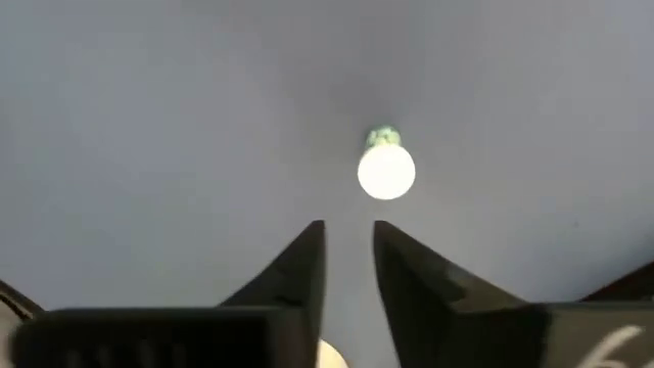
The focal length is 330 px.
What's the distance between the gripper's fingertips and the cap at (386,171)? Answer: around 5.4 centimeters
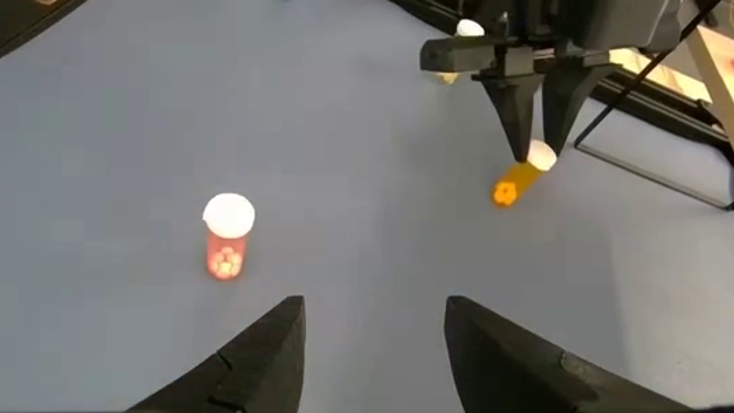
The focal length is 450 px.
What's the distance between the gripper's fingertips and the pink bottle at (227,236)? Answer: around 15.8 centimeters
